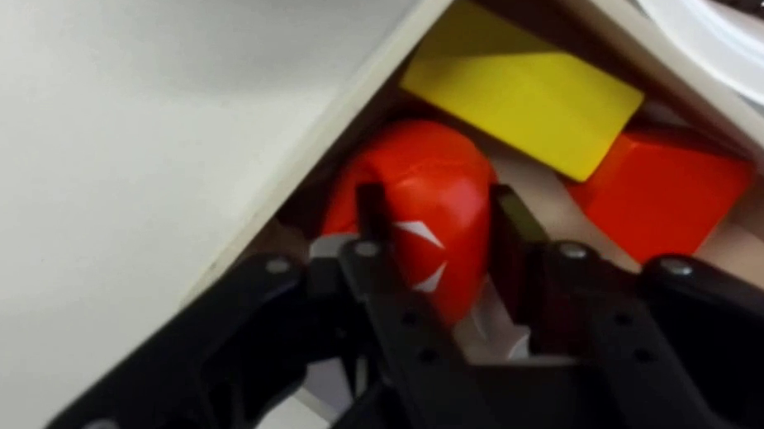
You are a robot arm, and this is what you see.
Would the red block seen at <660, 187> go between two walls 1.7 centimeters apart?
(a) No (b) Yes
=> a
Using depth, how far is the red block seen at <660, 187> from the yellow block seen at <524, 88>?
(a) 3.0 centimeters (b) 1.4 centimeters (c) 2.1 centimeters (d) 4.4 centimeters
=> d
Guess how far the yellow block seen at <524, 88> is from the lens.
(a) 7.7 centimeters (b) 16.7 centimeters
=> b
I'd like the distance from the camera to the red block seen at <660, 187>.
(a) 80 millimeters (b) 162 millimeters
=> b
